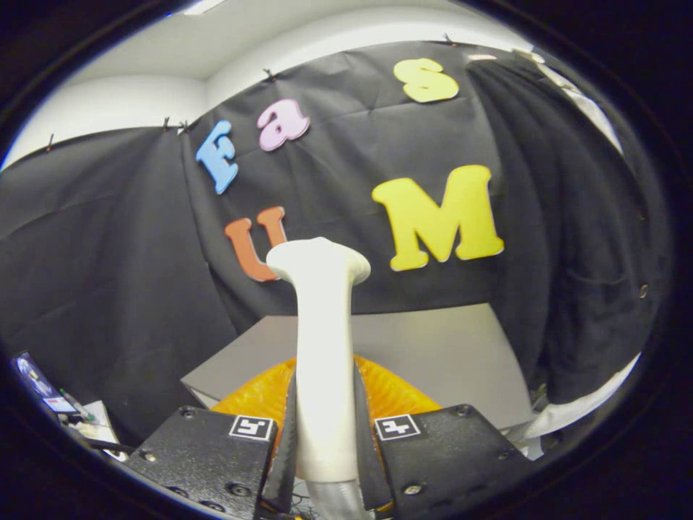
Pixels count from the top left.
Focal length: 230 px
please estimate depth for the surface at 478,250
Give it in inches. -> 24.5in
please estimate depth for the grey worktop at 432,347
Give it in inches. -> 12.6in
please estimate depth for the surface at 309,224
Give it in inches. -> 28.5in
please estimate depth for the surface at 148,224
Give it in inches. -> 25.7in
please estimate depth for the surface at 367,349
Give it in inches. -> 14.0in
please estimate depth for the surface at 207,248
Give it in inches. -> 32.7in
